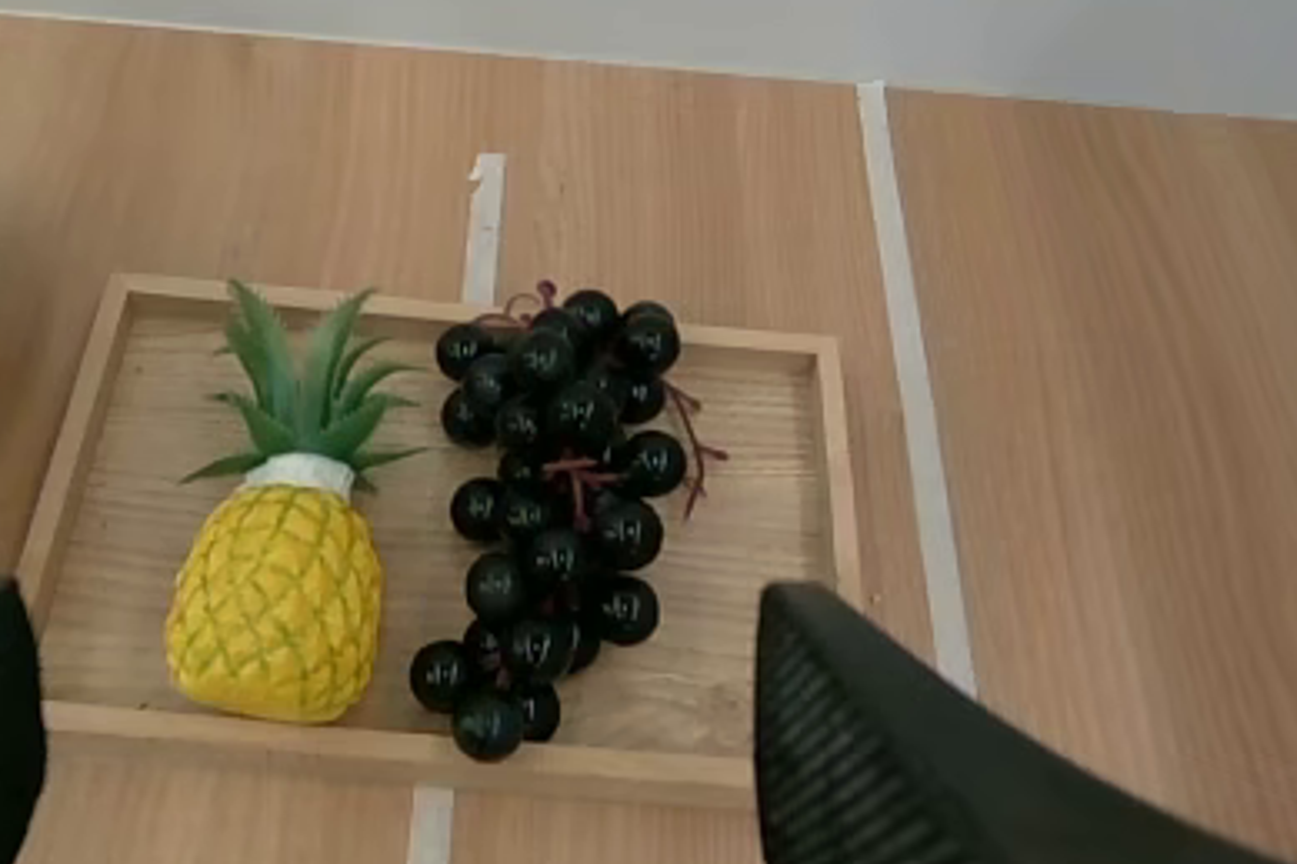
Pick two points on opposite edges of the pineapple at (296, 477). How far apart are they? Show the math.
Physical span ≈ 12.1 cm
Edges: (258, 714), (323, 319)
Apparent span = √((323 − 258)² + (714 − 319)²) = 400 px
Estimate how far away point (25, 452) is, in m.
0.44
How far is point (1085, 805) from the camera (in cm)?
7.4
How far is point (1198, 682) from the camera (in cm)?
42.0
